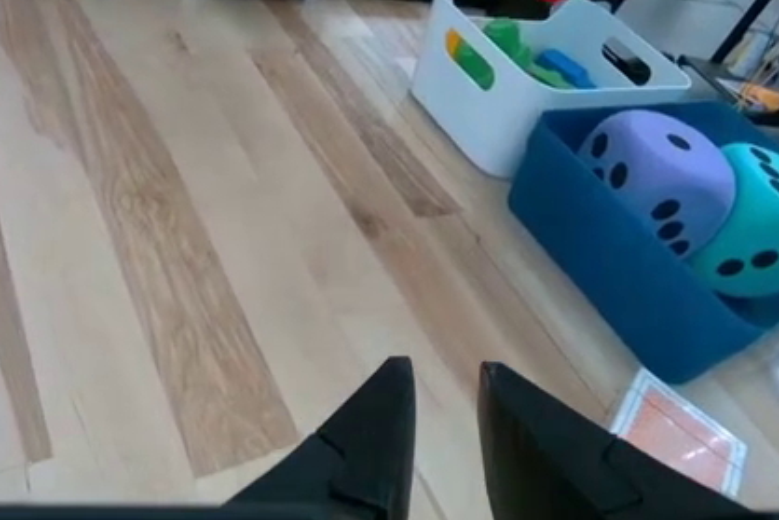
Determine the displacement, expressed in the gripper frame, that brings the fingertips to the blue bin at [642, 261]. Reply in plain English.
Go 13.1 cm right, 5.5 cm down and 23.0 cm forward.
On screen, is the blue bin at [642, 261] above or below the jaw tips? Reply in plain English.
In the photo, the blue bin at [642, 261] is above the jaw tips.
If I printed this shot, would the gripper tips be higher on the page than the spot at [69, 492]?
Yes.
